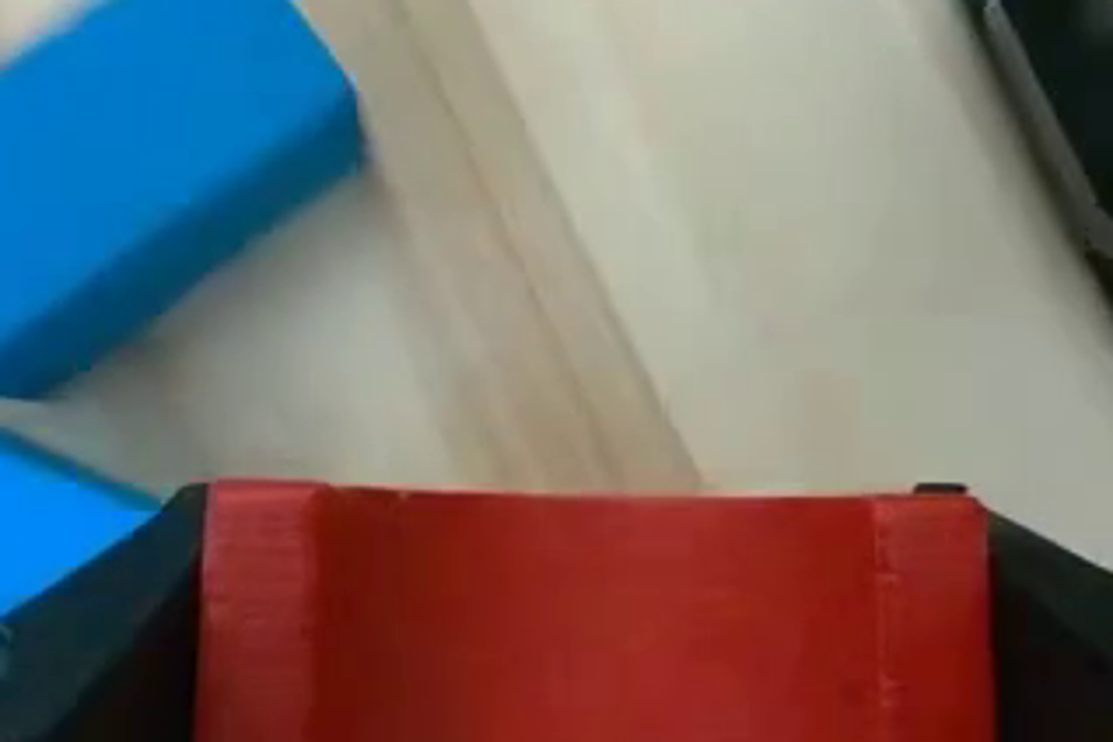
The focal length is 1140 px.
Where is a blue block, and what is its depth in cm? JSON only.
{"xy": [162, 131], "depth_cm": 13.6}
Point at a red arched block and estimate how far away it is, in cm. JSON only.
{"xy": [684, 663], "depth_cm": 8.9}
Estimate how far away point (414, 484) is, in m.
0.160
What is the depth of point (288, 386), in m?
0.161
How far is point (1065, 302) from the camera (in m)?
0.165
